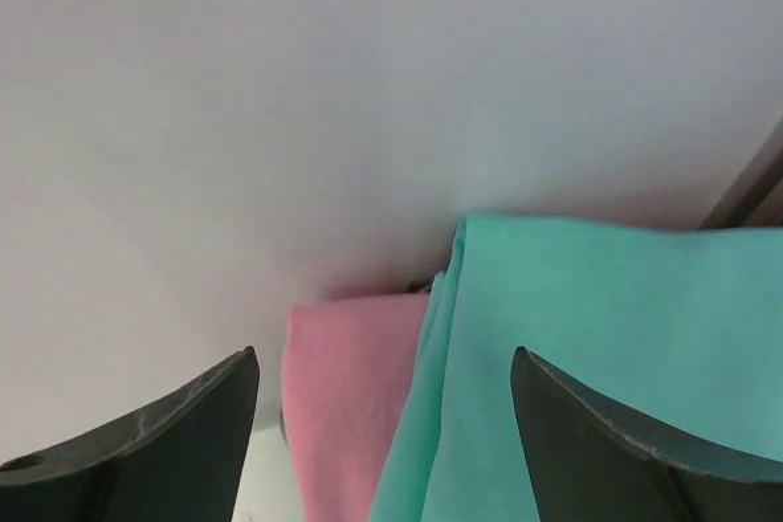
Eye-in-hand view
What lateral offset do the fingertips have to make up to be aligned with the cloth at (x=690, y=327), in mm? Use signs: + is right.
+127
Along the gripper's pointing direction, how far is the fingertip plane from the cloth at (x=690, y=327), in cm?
4.5
